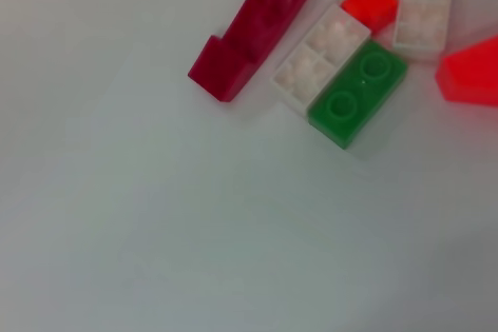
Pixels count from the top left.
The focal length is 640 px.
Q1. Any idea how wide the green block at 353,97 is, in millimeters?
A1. The width of the green block at 353,97 is 17 mm.

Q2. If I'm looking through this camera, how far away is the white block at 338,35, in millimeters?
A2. In camera coordinates, the white block at 338,35 has a depth of 207 mm.

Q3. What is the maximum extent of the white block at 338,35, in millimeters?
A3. In the real world, the longest dimension of the white block at 338,35 is about 34 mm.

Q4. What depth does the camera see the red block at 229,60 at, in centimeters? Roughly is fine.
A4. The distance from the camera to the red block at 229,60 is 21 cm.

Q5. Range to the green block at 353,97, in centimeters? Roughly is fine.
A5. Relative to the camera, the green block at 353,97 sits at a depth of 20 cm.

